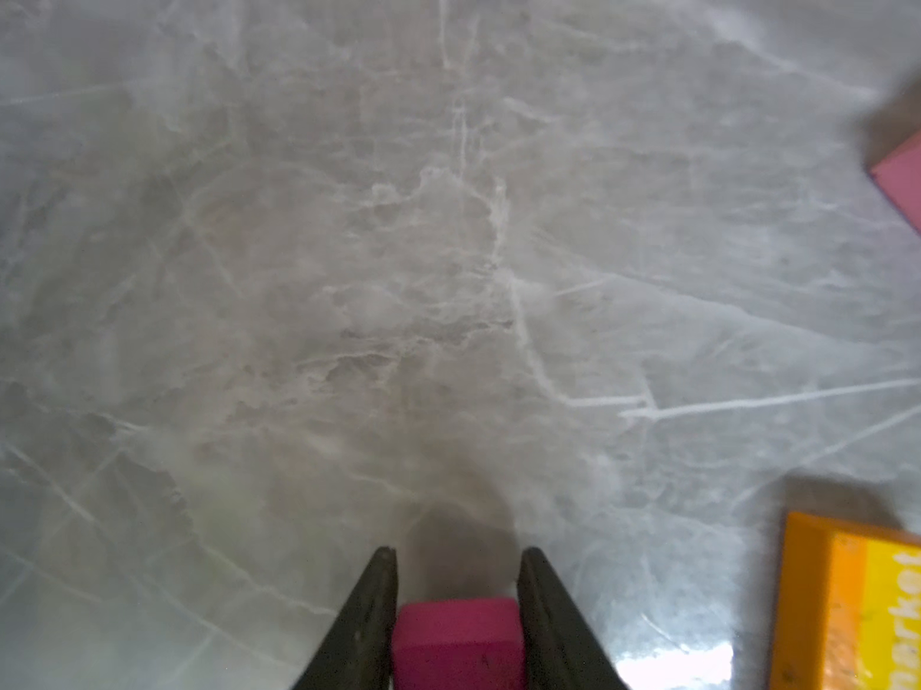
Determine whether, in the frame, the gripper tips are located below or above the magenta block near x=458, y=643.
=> above
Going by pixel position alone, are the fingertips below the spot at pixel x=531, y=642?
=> no
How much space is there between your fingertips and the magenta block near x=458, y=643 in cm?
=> 1.5
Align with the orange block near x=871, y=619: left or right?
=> right
